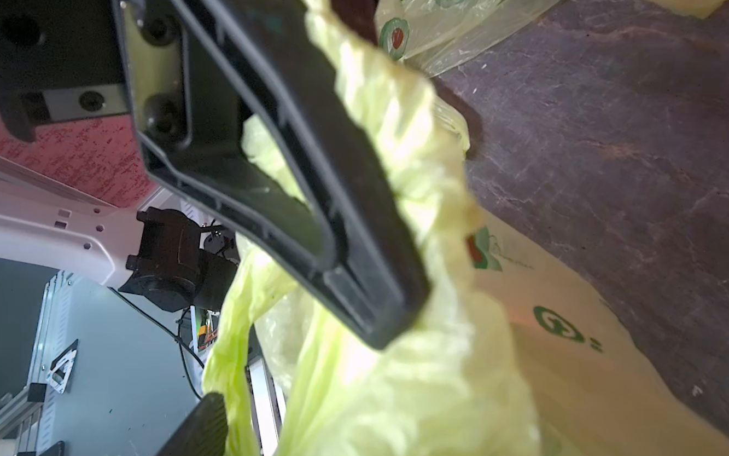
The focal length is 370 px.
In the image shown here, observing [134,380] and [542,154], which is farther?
[134,380]

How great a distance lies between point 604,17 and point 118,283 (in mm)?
517

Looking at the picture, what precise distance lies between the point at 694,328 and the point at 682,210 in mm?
76

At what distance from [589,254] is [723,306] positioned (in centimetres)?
7.4

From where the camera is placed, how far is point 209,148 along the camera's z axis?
0.086 metres

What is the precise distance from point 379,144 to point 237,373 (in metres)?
0.073

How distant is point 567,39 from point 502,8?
8.1 cm

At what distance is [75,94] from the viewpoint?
0.277ft

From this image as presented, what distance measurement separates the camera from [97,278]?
325 millimetres

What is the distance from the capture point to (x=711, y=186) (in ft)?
0.917

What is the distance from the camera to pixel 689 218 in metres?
0.279

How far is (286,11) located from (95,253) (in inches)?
14.03

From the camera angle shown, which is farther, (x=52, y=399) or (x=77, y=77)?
(x=52, y=399)

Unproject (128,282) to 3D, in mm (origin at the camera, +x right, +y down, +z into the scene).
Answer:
(-229, 49, 338)

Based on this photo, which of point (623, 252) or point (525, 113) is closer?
point (623, 252)

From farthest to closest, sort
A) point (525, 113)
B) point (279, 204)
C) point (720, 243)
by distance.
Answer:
point (525, 113)
point (720, 243)
point (279, 204)

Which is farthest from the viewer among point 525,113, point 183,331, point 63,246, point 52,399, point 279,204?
point 52,399

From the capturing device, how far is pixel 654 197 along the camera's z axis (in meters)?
0.293

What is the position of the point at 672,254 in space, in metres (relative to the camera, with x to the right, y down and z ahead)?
(0.209, 0.016, 0.277)

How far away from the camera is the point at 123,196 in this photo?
2.184ft

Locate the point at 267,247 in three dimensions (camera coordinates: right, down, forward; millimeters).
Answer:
(-20, 3, 72)

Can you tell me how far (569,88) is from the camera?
1.152 ft

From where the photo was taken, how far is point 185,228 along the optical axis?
1.270ft
